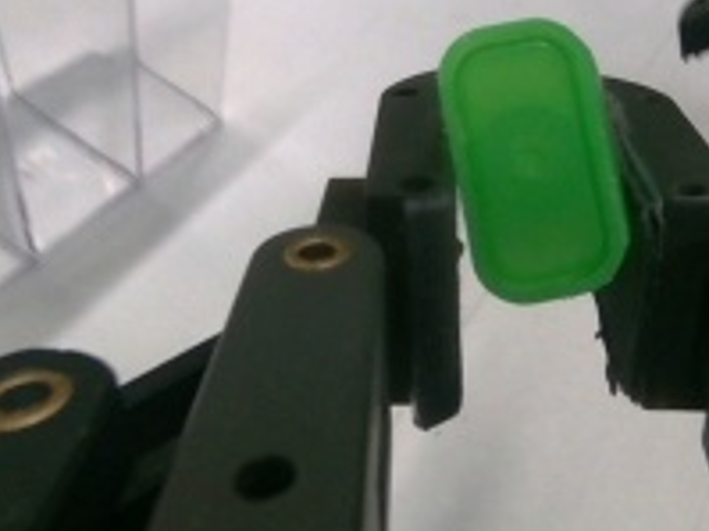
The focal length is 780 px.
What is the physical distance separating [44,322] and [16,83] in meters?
0.071

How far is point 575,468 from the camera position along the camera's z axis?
22.9 centimetres

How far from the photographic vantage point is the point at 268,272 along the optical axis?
78mm

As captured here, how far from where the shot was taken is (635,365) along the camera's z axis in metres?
0.090

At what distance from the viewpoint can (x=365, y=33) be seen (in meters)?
0.331

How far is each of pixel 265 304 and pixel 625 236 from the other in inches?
1.66

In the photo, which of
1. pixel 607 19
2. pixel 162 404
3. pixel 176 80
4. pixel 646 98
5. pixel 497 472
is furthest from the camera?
pixel 607 19

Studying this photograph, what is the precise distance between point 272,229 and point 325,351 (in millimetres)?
198

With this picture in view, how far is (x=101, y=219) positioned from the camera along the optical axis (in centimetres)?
25.5

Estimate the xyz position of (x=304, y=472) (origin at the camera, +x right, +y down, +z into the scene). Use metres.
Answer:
(-0.003, 0.014, 0.055)

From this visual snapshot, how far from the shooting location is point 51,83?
201 mm

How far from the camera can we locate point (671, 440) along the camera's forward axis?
0.239 m

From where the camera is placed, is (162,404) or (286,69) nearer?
(162,404)

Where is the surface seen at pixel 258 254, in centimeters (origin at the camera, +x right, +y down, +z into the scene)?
(-0.9, -0.1, 8.1)

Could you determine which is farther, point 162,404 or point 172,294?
point 172,294

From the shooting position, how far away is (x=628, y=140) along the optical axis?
0.094 metres

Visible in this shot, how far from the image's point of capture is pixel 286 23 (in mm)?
326

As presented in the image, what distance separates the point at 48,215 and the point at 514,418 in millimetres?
153

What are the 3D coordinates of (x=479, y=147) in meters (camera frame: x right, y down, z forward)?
(0.015, -0.014, 0.089)

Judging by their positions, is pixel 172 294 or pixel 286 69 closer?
pixel 172 294

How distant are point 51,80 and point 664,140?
15.9cm

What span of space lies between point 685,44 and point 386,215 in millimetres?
214

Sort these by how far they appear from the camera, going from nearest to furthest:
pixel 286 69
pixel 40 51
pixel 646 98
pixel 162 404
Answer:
pixel 162 404 → pixel 646 98 → pixel 40 51 → pixel 286 69
